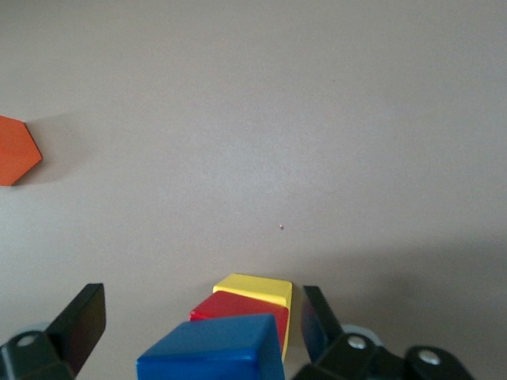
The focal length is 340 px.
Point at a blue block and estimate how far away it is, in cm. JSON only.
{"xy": [222, 348], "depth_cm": 12.4}
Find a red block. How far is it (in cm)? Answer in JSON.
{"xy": [222, 305], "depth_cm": 19.0}
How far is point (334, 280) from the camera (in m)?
0.254
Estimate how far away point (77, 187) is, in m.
0.324
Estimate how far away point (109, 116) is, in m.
0.322
